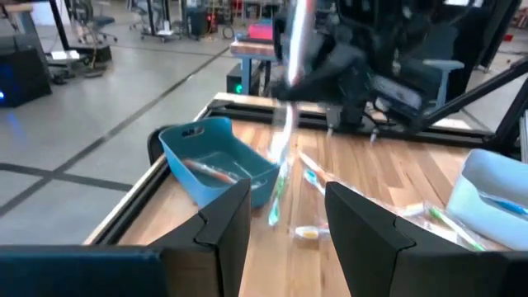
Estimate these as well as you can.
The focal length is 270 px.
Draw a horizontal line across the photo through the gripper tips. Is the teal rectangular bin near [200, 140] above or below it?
above
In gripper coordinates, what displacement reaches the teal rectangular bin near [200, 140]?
left 0.140 m / down 0.106 m / forward 0.406 m
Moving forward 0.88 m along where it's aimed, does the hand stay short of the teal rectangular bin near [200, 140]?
nope
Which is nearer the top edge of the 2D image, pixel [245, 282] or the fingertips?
the fingertips
